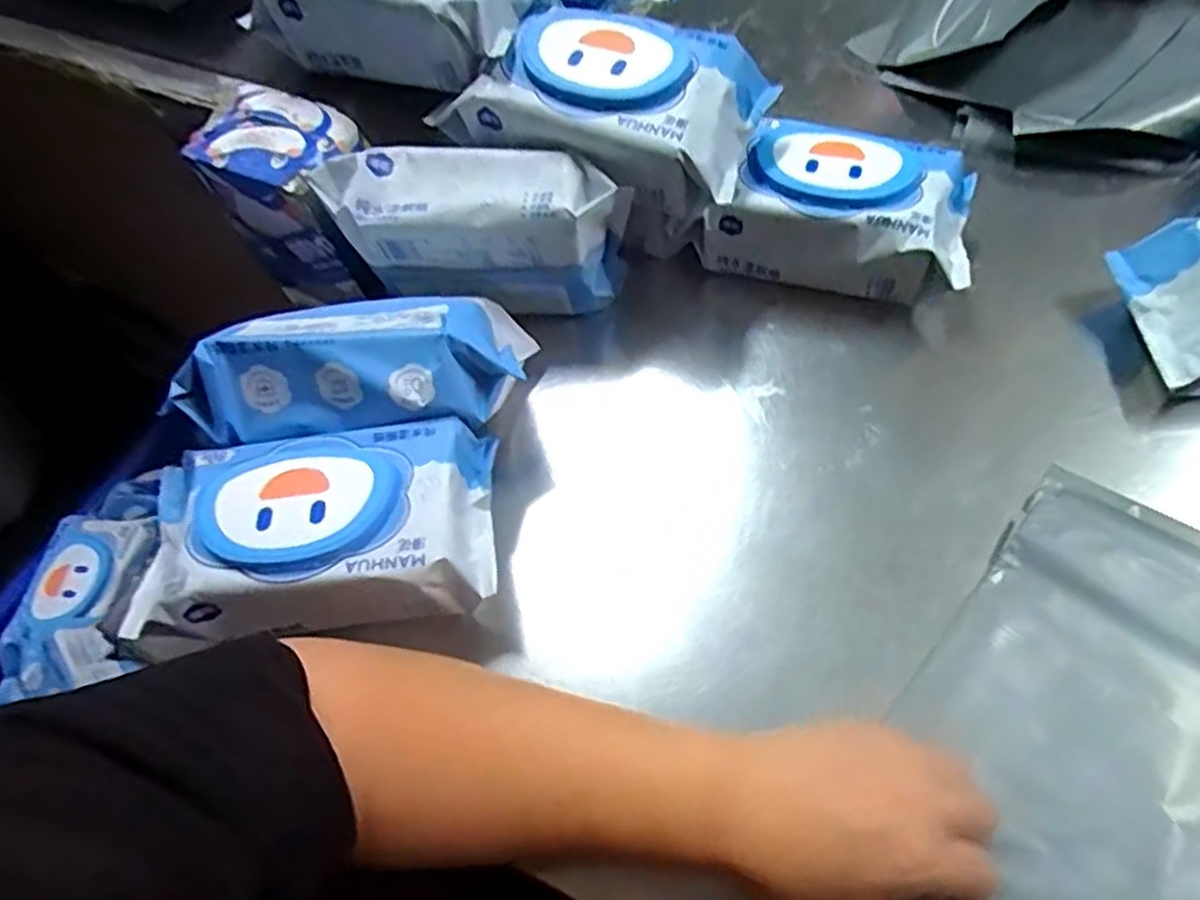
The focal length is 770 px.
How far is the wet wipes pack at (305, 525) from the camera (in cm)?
43.3
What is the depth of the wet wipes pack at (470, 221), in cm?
52.8
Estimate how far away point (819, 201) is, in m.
0.511
